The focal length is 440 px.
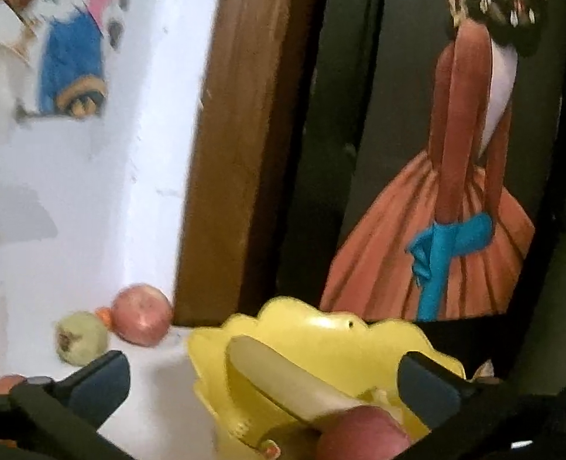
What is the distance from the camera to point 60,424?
0.072 m

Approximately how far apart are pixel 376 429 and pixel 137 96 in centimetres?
40.6

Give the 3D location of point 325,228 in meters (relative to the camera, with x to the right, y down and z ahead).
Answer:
(0.073, -0.003, 0.742)

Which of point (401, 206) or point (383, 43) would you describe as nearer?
point (383, 43)

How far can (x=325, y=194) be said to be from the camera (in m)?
0.722

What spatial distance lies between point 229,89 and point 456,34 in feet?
1.763

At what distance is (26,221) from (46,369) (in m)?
0.149

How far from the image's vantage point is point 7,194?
274 mm

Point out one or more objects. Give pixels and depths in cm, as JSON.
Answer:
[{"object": "red apple", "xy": [363, 442], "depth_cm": 21.6}, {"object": "white wall", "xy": [96, 208], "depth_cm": 41.6}, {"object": "pale banana", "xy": [290, 383], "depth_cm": 27.8}, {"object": "reddish apple", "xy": [143, 316], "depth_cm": 42.8}, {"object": "green fruit", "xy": [82, 339], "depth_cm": 36.4}, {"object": "yellow scalloped bowl", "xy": [319, 342], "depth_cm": 36.6}]

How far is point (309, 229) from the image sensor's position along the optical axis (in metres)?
0.730

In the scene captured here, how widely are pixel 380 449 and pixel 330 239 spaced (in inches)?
21.69

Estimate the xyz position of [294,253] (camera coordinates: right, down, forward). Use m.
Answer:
(0.020, 0.040, 0.733)

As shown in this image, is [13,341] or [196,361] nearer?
[196,361]

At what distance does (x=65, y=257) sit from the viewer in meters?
0.373

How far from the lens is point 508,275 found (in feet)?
3.272

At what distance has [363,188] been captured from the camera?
29.42 inches

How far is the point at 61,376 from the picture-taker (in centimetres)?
35.5

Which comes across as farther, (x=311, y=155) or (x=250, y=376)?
(x=311, y=155)
